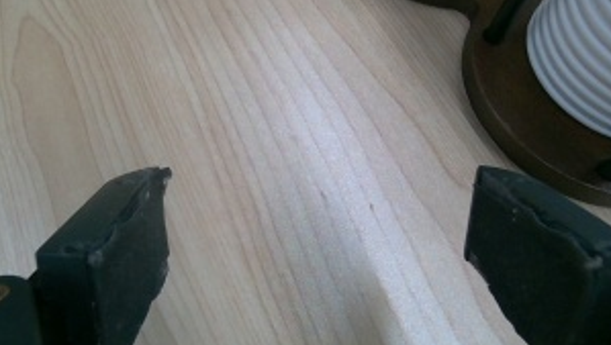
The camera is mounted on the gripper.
**Question:** What's the camera's distance to the spot at pixel 254,243? A rough figure will do. Use a full sentence.
**Answer:** From the lens, the spot at pixel 254,243 is about 0.15 meters away.

**Question:** Is the spot at pixel 526,319 nearer to the camera than the spot at pixel 405,217, or the other way round? Use a full sentence.
**Answer:** Between the spot at pixel 405,217 and the spot at pixel 526,319, the one closer to the camera is the spot at pixel 526,319.

**Question:** How far into the scene is the spot at pixel 556,162, counting from the camera? A rough figure will do. Use a full sentence.
**Answer:** The spot at pixel 556,162 has a depth from the camera of 0.16 meters.

**Question:** What's farther from the viewpoint: the spot at pixel 52,64 or the spot at pixel 144,313? Use a full sentence.
**Answer:** Comparing the spot at pixel 52,64 with the spot at pixel 144,313, the object at greater depth is the spot at pixel 52,64.

**Question:** The spot at pixel 571,115 — depth? A rough figure will do. Use a full sentence.
**Answer:** The camera is separated from the spot at pixel 571,115 by 0.16 meters.

